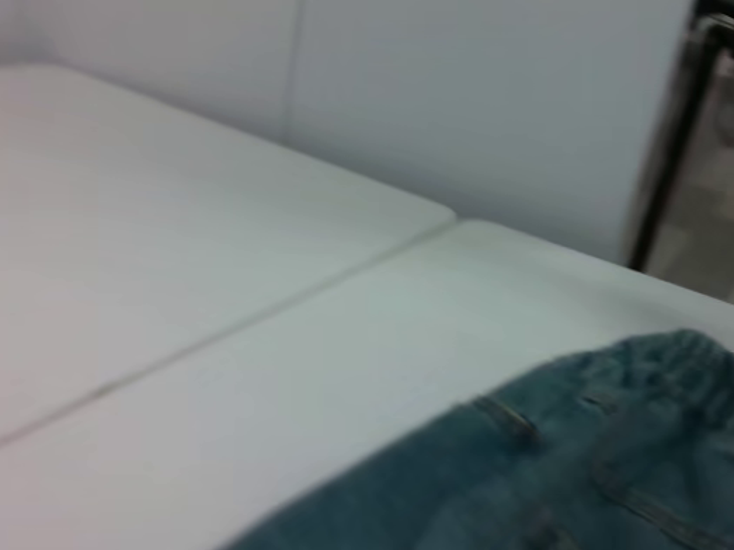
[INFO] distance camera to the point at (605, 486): 0.411 m
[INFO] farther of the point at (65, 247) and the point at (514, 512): the point at (65, 247)
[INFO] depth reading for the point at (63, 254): 0.590 m
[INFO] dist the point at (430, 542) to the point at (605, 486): 0.103 m
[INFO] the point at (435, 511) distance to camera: 0.375 m
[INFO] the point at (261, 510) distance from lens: 0.387 m
